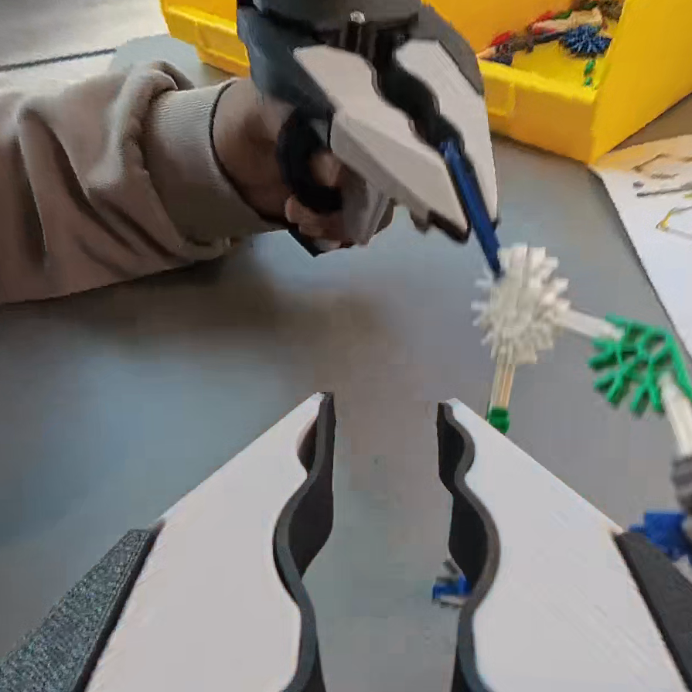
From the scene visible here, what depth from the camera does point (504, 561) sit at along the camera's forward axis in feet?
0.275

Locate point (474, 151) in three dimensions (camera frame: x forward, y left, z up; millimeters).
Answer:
(239, -48, 66)

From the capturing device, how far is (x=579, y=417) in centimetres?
28.5

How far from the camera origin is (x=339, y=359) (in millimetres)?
344

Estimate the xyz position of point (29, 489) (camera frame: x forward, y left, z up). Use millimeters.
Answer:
(308, 152, -73)

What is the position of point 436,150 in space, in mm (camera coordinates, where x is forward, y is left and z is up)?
(255, -37, 70)

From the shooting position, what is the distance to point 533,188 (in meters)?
0.441

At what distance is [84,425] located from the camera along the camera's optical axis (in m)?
0.336

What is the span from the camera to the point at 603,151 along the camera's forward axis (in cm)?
45.1

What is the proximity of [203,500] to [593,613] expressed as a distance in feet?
0.206

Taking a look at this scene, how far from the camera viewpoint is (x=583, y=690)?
0.206 feet

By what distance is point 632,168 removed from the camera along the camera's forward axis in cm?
43.2

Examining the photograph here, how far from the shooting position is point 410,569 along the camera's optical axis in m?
0.240
